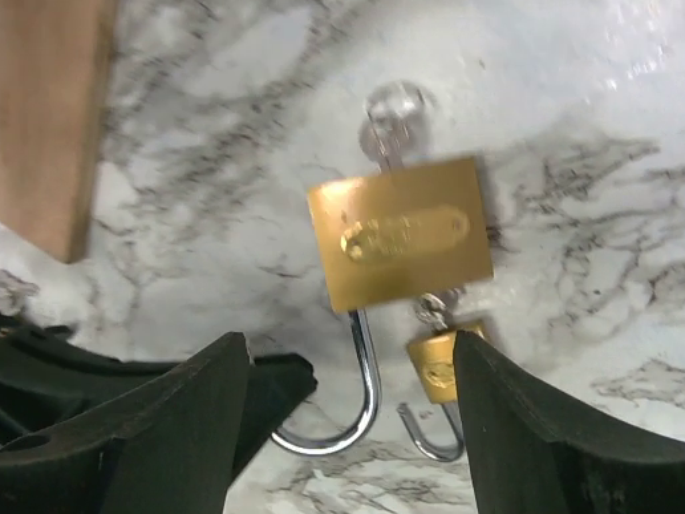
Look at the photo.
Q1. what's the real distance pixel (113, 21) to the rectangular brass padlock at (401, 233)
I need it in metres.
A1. 0.184

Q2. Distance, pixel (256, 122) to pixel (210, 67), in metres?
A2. 0.035

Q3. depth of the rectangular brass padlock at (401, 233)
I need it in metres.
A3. 0.197

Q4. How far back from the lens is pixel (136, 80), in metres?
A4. 0.273

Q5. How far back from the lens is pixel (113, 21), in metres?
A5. 0.264

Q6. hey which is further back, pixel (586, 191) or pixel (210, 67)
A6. pixel (210, 67)

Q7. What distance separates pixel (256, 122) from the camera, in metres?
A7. 0.249

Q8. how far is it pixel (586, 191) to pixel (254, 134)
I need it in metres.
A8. 0.150

